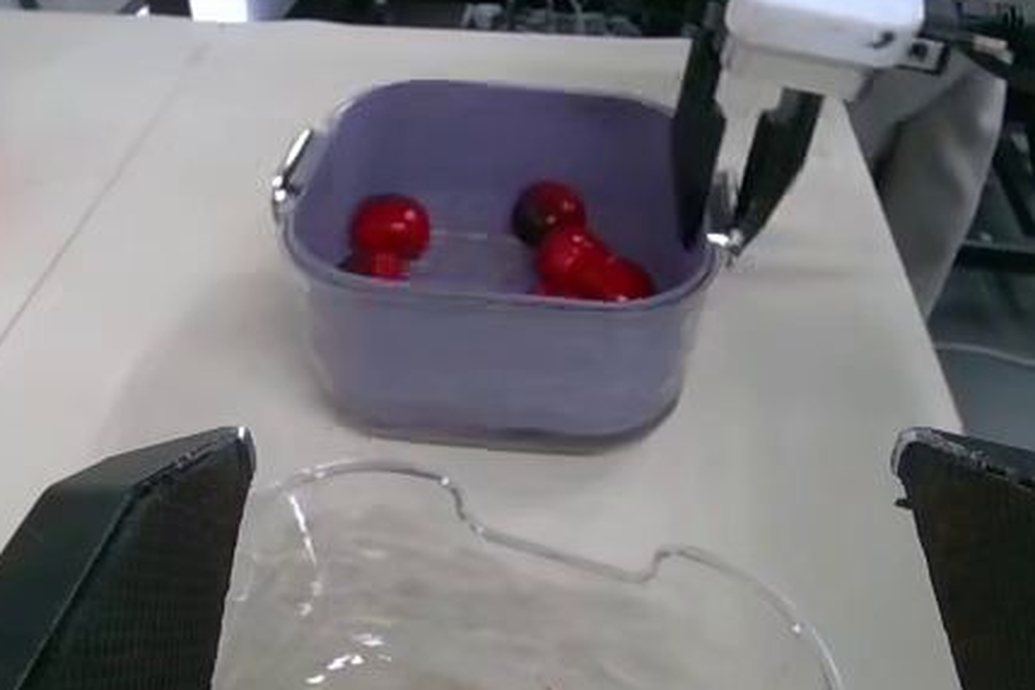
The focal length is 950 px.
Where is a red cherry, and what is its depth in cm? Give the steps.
Pixel: (387, 220)
Edges: (351, 227), (428, 227)
Size in the image = 428 - 351 = 77 px
True size ~ 3.2 cm
Depth = focal length * true size / size in the image = 950 * 3.2 / 77 = 39.5 cm
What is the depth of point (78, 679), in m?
0.063
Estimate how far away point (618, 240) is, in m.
0.417
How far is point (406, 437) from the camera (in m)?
0.345
